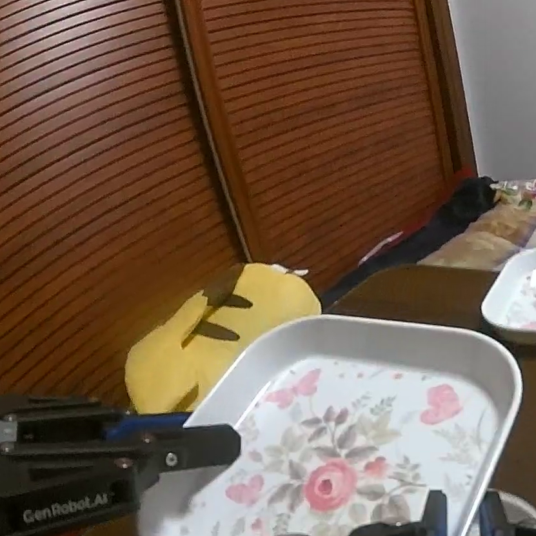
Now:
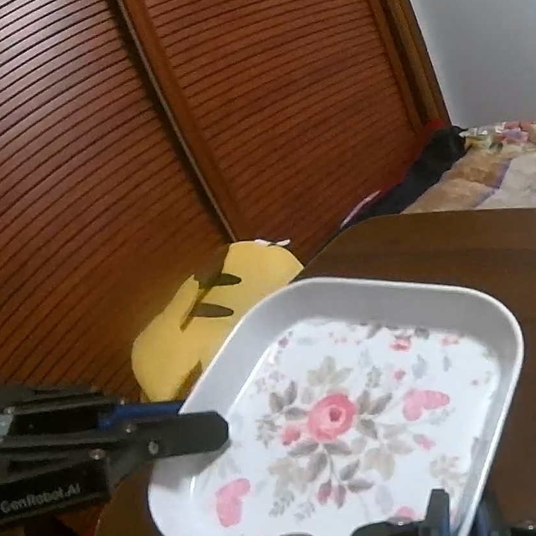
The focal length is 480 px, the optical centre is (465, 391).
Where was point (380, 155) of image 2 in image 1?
[408, 195]
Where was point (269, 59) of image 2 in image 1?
[314, 76]
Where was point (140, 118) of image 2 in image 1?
[173, 113]
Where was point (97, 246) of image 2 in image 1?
[106, 240]
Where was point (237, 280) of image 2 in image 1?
[248, 304]
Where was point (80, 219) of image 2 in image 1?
[94, 208]
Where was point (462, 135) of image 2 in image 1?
[492, 187]
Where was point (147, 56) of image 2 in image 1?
[191, 48]
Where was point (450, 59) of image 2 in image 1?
[485, 106]
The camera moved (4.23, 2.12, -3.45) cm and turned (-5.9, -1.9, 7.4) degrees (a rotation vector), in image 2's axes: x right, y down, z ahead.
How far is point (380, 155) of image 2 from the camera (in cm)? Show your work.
Same point in image 1: (408, 195)
Lens distortion: too large to triangulate
Estimated depth ≈ 113.5 cm
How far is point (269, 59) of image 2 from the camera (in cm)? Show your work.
Same point in image 1: (314, 76)
Lens distortion: too large to triangulate
Estimated depth ≈ 76.6 cm
